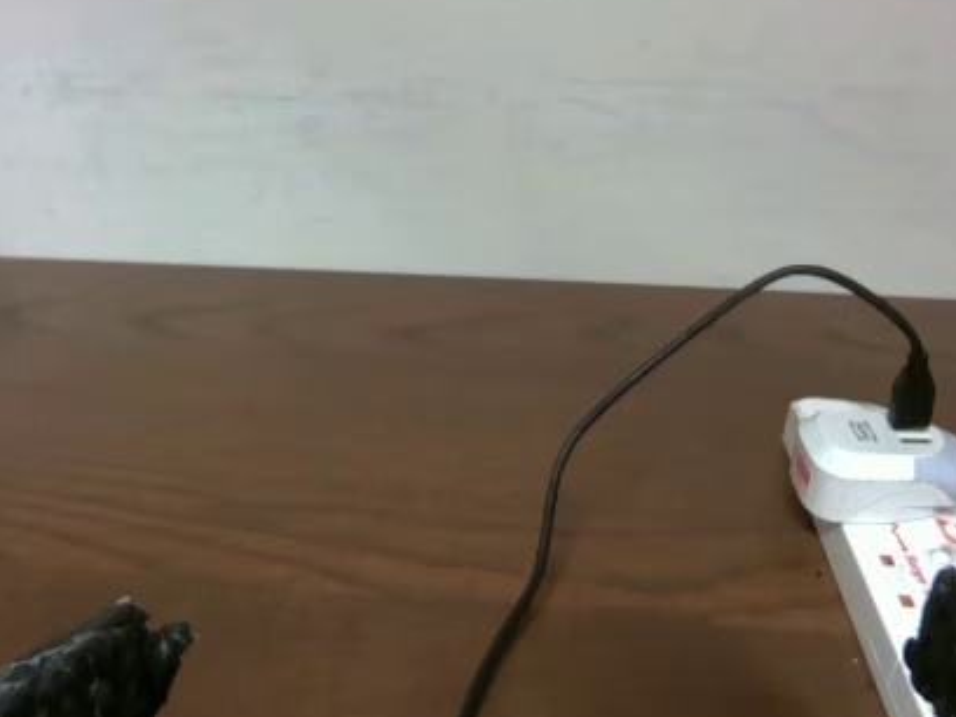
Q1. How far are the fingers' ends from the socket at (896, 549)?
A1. Roughly 27 centimeters.

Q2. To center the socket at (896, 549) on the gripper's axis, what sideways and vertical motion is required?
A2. 16 centimeters to the right; 12 centimeters down.

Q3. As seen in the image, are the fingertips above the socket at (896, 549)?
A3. No.

